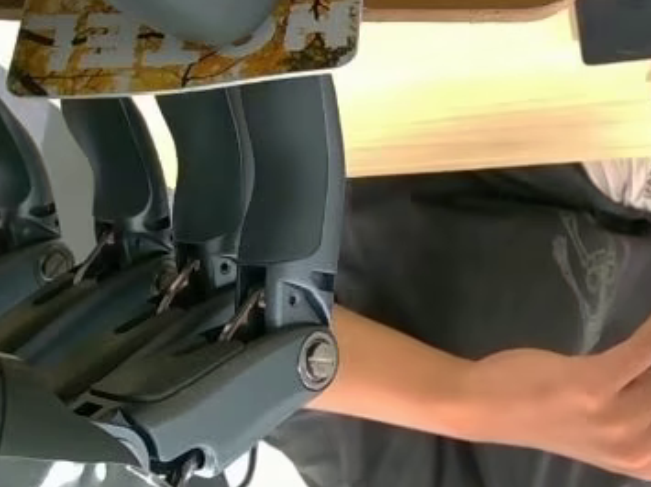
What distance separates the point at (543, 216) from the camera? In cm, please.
66.4 cm
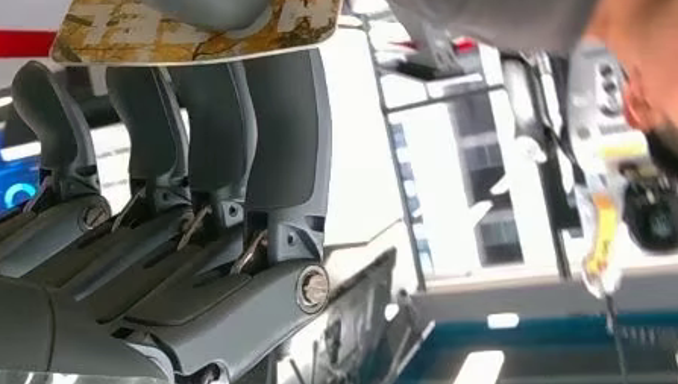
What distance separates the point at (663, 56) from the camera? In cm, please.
57.1 cm
